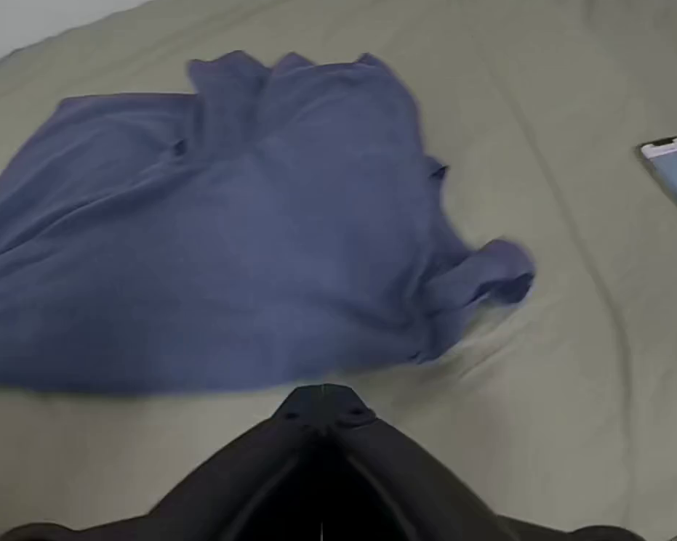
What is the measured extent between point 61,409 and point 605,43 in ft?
2.25

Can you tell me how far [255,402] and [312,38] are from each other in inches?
18.12

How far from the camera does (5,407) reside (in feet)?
0.77

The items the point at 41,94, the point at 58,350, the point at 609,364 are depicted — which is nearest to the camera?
the point at 609,364

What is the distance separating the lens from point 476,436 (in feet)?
0.67

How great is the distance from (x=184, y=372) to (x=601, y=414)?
0.813 ft

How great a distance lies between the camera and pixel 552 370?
0.22 m

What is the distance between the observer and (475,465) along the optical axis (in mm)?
197

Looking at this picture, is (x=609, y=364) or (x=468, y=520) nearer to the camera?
(x=468, y=520)

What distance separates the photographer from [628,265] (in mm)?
247

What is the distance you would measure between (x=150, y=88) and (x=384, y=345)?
455mm

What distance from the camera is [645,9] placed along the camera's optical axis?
44.6cm

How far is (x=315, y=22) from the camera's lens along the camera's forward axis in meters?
0.52

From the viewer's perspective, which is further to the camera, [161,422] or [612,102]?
[612,102]

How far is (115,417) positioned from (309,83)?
1.043 feet

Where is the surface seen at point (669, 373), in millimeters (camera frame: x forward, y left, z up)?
(201, -205, -71)

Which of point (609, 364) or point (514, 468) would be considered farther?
point (609, 364)

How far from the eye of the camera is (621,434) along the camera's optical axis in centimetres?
18.9

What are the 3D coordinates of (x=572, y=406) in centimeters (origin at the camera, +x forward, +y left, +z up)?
(20.4, -13.1, -8.0)

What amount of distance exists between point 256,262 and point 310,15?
0.46 meters

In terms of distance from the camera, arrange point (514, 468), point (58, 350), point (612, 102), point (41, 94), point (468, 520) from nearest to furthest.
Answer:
1. point (468, 520)
2. point (514, 468)
3. point (58, 350)
4. point (612, 102)
5. point (41, 94)

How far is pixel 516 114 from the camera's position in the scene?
350 mm

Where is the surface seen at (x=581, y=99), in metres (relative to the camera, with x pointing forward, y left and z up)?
(0.355, -0.255, 0.169)
